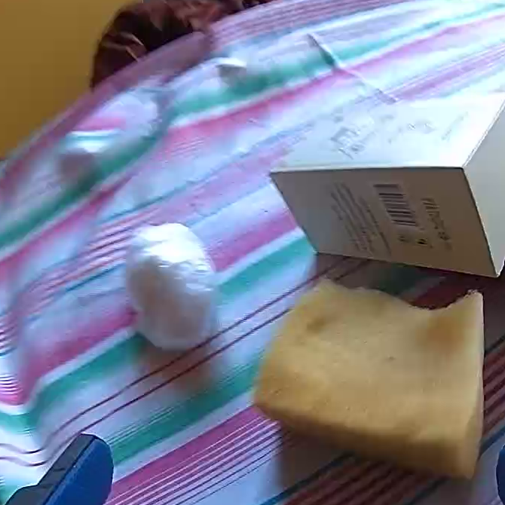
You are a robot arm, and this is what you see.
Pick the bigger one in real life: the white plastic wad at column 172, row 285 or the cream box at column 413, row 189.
The cream box

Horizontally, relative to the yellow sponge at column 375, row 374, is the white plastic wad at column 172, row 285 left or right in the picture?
Left

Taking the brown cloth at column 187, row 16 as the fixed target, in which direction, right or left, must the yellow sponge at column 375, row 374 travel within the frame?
Left

